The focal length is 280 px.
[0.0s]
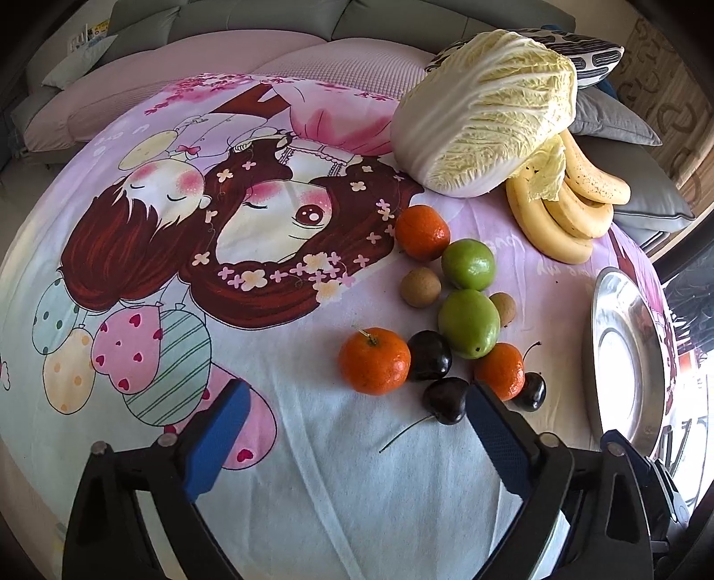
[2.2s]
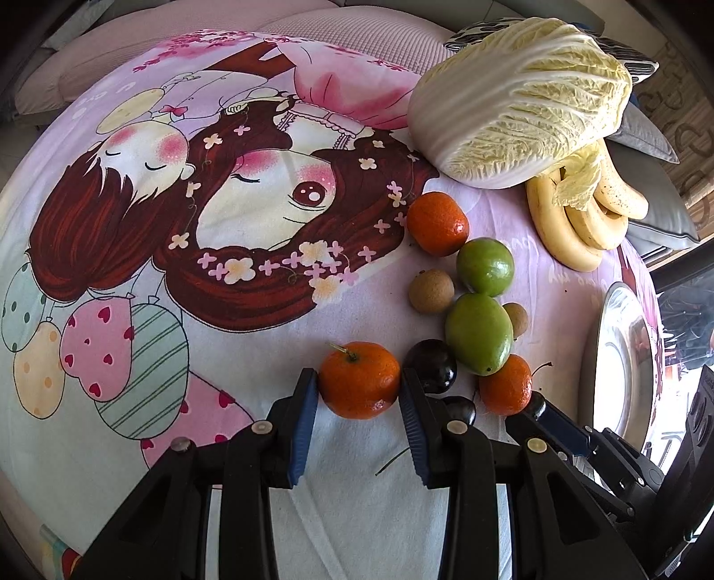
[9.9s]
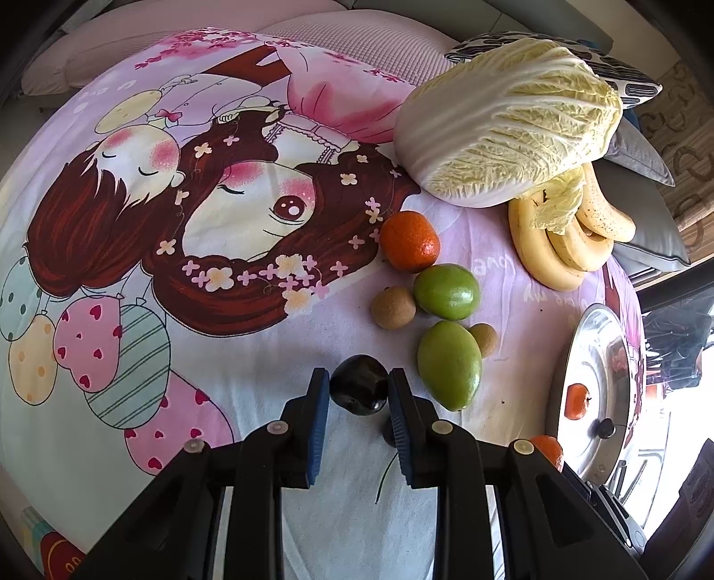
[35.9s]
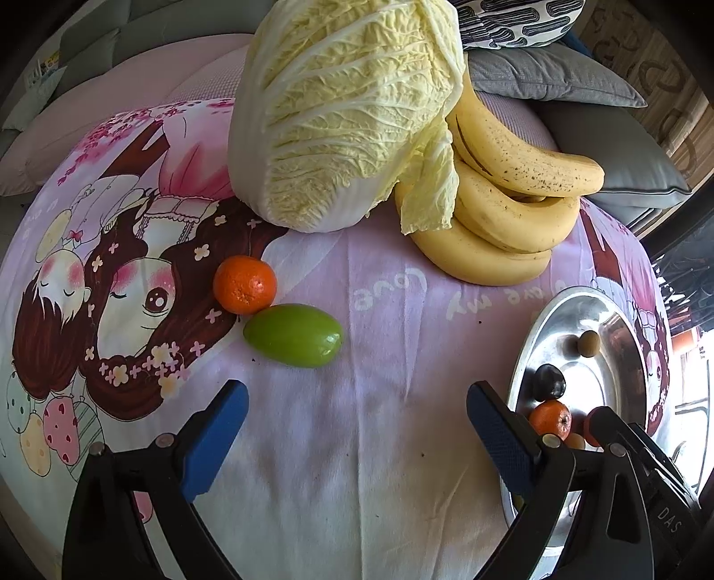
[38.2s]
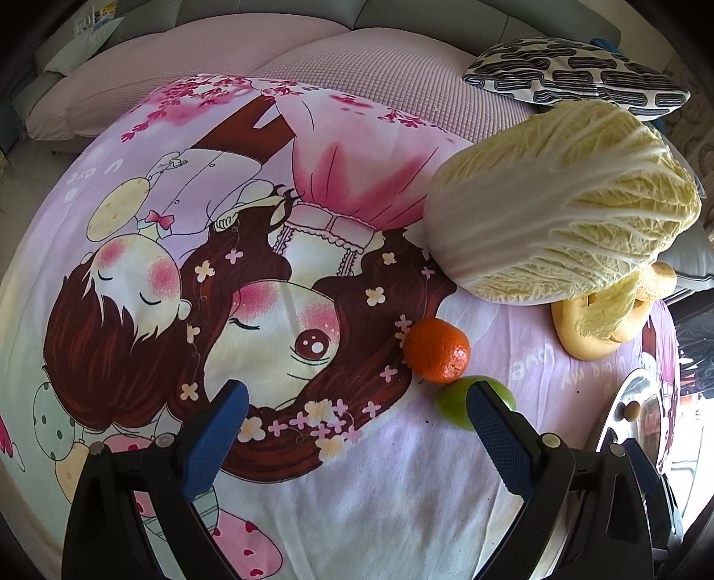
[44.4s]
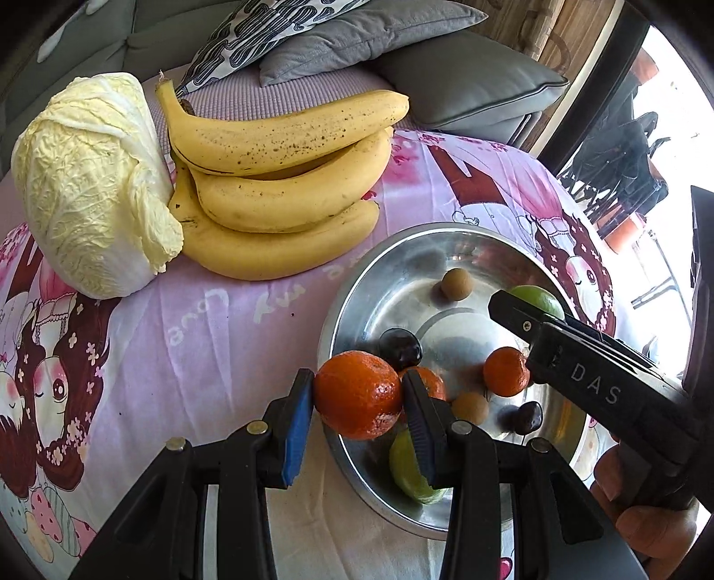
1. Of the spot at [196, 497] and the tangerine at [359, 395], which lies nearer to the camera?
spot at [196, 497]
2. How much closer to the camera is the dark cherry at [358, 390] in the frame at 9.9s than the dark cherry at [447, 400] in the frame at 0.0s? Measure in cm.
2
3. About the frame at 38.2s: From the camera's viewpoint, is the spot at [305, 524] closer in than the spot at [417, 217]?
Yes
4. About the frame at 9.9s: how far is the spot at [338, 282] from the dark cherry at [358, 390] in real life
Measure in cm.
7
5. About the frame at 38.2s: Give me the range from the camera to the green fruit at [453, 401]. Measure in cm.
14
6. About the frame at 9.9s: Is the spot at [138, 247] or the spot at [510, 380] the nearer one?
spot at [138, 247]
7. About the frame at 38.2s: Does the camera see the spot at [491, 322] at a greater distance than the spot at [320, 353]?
Yes
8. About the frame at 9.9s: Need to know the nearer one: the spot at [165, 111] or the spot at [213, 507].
spot at [213, 507]
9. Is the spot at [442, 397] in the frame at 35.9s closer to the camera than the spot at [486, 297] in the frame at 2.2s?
No
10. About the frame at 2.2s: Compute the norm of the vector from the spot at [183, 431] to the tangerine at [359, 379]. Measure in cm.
9
